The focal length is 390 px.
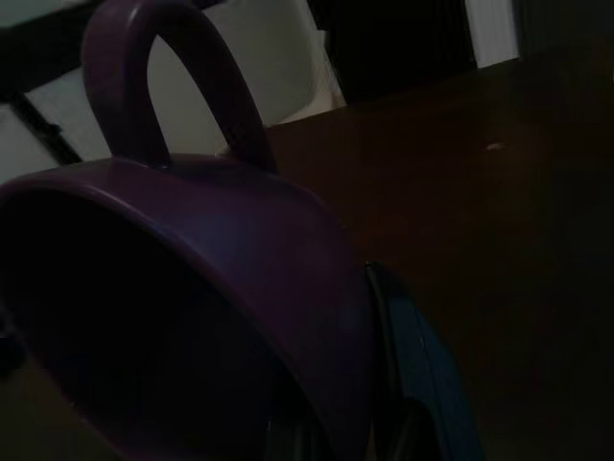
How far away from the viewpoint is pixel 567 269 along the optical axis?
0.819 ft

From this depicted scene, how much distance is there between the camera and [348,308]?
7.2 centimetres

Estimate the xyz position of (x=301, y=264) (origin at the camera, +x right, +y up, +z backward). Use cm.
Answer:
(-0.1, -0.7, -6.8)

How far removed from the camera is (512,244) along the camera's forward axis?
0.287 m

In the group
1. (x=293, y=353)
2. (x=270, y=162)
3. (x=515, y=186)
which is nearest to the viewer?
(x=293, y=353)

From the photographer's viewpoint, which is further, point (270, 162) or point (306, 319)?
point (270, 162)

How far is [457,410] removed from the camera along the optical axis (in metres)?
0.065

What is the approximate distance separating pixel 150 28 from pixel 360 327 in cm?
6.5

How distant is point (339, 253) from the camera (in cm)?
7.9

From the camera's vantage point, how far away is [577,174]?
316mm

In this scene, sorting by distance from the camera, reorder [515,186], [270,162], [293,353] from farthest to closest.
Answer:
[515,186] → [270,162] → [293,353]

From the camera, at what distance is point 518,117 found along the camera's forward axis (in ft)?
1.401

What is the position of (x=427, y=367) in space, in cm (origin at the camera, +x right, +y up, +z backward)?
(2.1, -2.6, -7.0)

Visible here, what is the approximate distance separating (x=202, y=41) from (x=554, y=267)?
262mm

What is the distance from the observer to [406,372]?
0.069 m

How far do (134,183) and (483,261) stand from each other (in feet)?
0.900

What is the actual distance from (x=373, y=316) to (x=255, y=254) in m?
0.031

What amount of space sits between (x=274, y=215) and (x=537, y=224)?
0.930ft

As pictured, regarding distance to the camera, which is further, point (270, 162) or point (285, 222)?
point (270, 162)

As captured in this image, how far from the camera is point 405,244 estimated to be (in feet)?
1.128

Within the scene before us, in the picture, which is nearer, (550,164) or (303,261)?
(303,261)

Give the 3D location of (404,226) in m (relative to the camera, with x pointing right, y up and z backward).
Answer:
(0.091, -0.002, -0.367)
